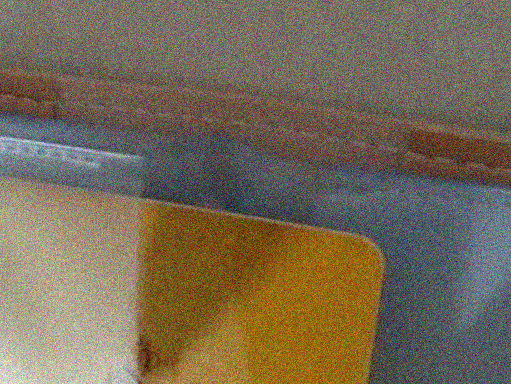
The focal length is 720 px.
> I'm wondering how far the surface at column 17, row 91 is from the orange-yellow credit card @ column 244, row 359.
4.7 cm
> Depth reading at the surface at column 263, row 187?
9.0 cm
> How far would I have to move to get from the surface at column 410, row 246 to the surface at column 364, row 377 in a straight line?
1.7 cm
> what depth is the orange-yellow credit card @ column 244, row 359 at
8.5 cm
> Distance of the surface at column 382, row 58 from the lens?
8.4 cm
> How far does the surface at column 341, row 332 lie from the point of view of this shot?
8.1 cm
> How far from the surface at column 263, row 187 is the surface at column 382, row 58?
2.1 cm
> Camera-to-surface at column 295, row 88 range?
8.7 cm
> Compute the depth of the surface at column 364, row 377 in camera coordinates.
8.2 cm
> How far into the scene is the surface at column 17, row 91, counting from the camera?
9.5 cm
